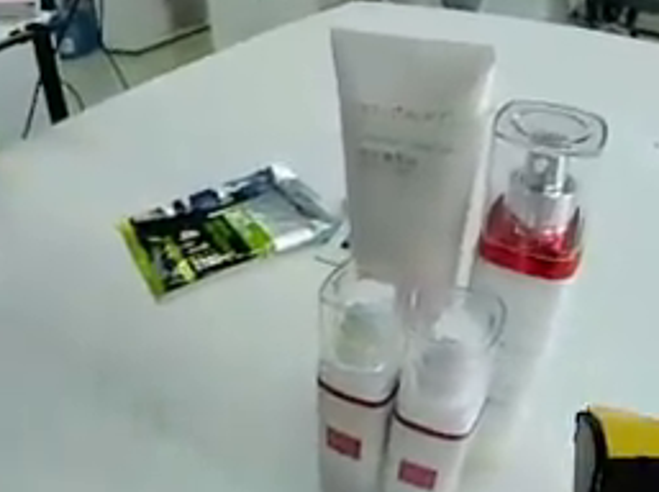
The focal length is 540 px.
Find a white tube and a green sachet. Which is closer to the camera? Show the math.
White tube: at (411, 183), depth ≈ 19.6 cm
Green sachet: at (206, 244), depth ≈ 41.0 cm
Compare the depths: 19.6 < 41.0
Closer to the camera: white tube
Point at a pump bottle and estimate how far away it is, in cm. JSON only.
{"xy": [532, 244], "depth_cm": 16.6}
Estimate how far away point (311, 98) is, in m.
0.665
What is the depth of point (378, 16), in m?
1.073
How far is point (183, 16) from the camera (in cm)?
385.6
